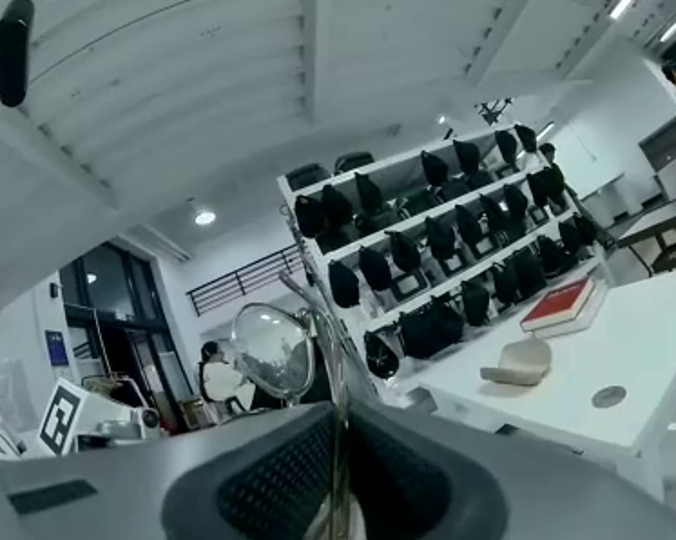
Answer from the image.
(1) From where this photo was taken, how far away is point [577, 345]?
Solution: approximately 1.7 ft
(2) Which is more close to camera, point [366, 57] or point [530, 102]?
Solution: point [366, 57]
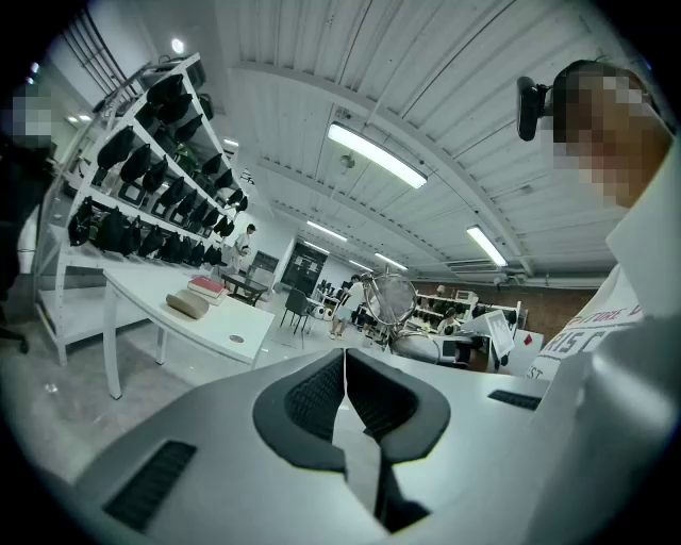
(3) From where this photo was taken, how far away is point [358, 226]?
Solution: approximately 13.7 ft
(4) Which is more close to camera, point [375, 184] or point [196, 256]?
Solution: point [196, 256]
